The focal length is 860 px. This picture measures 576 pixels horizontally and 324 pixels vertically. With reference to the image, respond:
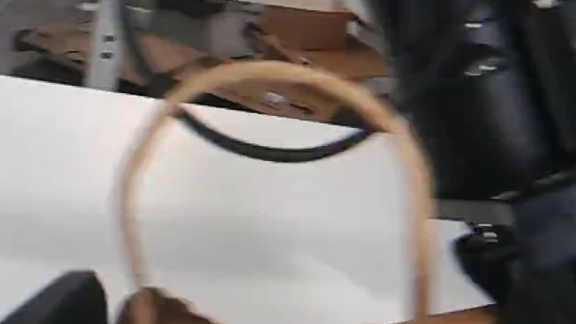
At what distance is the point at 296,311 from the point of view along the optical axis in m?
0.681

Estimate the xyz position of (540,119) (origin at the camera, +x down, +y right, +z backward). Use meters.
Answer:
(-0.013, 0.079, -0.267)

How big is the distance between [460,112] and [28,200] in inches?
20.82

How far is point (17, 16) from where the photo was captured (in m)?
2.682

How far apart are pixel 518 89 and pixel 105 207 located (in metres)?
0.531

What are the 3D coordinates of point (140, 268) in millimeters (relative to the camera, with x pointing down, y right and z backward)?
(84, -116, -682)

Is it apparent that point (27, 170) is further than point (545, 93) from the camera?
Yes

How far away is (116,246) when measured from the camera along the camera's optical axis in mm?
698

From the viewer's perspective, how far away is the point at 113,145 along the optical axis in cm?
82.9

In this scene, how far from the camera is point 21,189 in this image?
734 millimetres

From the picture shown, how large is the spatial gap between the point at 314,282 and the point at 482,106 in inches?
18.34

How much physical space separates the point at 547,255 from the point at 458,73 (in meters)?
0.062

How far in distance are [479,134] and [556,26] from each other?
41 millimetres

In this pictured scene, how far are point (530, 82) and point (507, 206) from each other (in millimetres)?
40

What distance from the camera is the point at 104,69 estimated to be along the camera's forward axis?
54.12 inches

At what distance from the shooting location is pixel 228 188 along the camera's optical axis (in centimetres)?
81.0

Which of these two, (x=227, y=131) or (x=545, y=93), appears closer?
(x=545, y=93)

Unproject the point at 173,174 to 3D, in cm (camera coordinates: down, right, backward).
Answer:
(1.2, -10.7, -81.1)

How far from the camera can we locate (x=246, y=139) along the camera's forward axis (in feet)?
2.959

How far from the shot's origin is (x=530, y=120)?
26.6 cm
